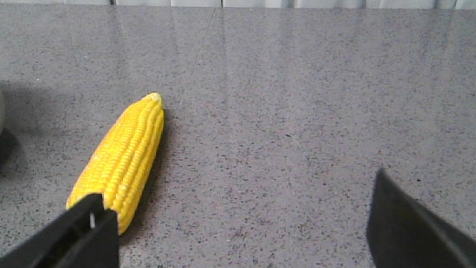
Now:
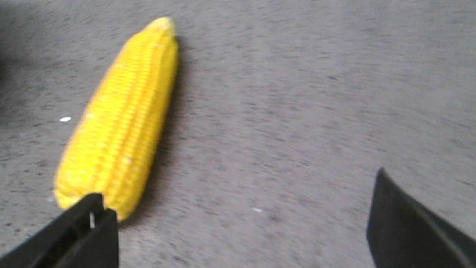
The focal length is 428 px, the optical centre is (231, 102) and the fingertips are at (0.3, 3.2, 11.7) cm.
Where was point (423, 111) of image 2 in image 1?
[357, 157]
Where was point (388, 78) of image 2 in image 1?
[330, 134]
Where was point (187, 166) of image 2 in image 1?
[170, 201]
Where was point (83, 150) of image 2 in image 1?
[89, 180]
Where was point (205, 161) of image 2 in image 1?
[184, 197]
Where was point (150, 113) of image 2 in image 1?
[142, 156]
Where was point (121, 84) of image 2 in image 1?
[121, 135]
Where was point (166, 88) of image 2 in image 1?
[154, 141]
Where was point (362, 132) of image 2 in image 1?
[309, 172]
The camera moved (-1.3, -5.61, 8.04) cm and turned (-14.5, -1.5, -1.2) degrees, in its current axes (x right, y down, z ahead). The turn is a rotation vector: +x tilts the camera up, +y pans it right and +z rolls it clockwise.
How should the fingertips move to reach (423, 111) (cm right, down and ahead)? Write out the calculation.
Match in image 1: (357, 157)
Lens distortion: small
Corrected for the turn = (357, 157) rotated by (14.5, 1.5, 1.2) degrees = (369, 51)
Shift in y = 51 − 111 = -60 px
Pixels from centre = 51 − 102 = -51 px
Depth = (focal length × move down − pixels from centre × move ahead) ÷ shift = (428 × (-5.61) − (-51) × 8.04) ÷ (-60) = (-2401.08 − (-410.04)) ÷ (-60) = -1991.04 ÷ (-60) = 33.2 cm
Right of the camera ≈ 14.7 cm
Down from the camera ≈ 0.7 cm
Offset = (right, down, depth) − fingertips = (14.7, 0.7, 33.2) − (0.3, 3.2, 11.7) = (14.4, -2.5, 21.5) cm
Between the fingers? no
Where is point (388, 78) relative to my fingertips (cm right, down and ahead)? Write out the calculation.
Match in image 1: (330, 134)
Lens distortion: small
Corrected for the turn = (330, 134) rotated by (14.5, 1.5, 1.2) degrees = (344, 27)
Shift in y = 27 − 78 = -51 px
Pixels from centre = 27 − 102 = -75 px
Depth = (focal length × move down − pixels from centre × move ahead) ÷ shift = (428 × (-5.61) − (-75) × 8.04) ÷ (-51) = (-2401.08 − (-603)) ÷ (-51) = -1798.08 ÷ (-51) = 35.3 cm
Right of the camera ≈ 12.8 cm
Down from the camera ≈ -2.0 cm
Offset = (right, down, depth) − fingertips = (12.8, -2.0, 35.3) − (0.3, 3.2, 11.7) = (12.5, -5.2, 23.6) cm
Between the fingers? no
